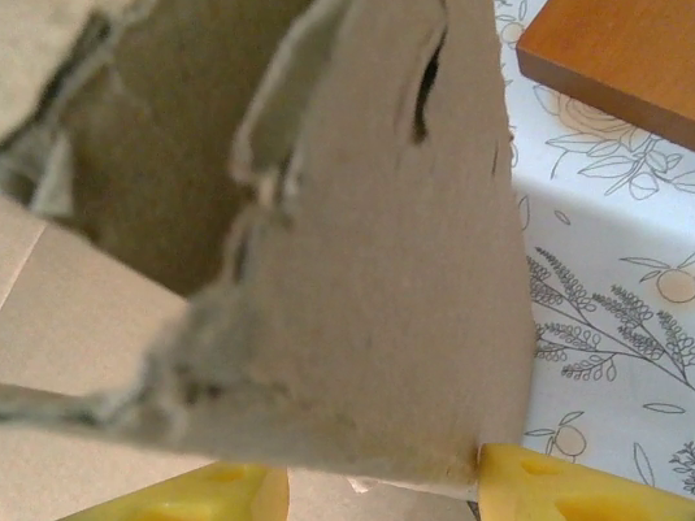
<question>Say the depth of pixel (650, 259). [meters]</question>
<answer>Depth: 0.160 m.</answer>
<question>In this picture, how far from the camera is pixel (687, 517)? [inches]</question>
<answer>Depth: 2.4 in.</answer>
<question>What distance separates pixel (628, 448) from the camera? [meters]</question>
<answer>I'd say 0.149 m.</answer>
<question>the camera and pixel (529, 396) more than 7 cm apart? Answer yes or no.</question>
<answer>Yes.</answer>
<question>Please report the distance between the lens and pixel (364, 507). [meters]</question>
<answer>0.180 m, roughly.</answer>
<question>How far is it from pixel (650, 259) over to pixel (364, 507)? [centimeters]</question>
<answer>It's about 13.1 cm.</answer>
